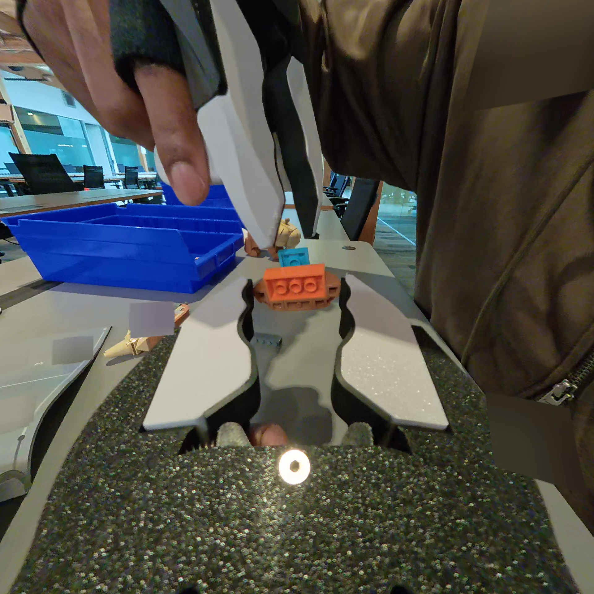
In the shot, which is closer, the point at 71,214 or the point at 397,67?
the point at 397,67

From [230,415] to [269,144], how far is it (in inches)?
3.97

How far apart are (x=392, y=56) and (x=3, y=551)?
0.428 meters

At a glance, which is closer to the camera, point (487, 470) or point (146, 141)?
point (487, 470)

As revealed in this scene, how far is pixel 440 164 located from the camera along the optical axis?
0.889 feet

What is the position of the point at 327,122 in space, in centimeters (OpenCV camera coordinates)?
(3.3, -18.8, 26.8)

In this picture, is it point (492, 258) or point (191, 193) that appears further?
point (492, 258)

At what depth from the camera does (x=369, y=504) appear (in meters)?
0.045

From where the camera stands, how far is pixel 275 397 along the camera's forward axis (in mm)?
216

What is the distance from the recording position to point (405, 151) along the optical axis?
11.09 inches

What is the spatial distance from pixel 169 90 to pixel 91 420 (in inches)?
4.27

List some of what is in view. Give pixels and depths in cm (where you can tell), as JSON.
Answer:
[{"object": "open instruction booklet", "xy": [47, 370]}, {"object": "orange brick", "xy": [294, 286], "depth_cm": 13.2}, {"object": "grey table", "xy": [96, 315], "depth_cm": 32.6}, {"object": "small blue plate", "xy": [293, 257], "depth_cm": 13.4}, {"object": "blue bin", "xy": [129, 244], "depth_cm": 34.9}]

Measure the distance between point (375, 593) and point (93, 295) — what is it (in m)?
0.467

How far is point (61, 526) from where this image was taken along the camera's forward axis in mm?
45

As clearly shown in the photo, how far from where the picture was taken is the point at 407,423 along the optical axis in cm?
6.2

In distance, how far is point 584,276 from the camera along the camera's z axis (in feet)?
0.512

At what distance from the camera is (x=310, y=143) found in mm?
138

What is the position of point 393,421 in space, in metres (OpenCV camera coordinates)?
(0.024, 0.031, 0.062)
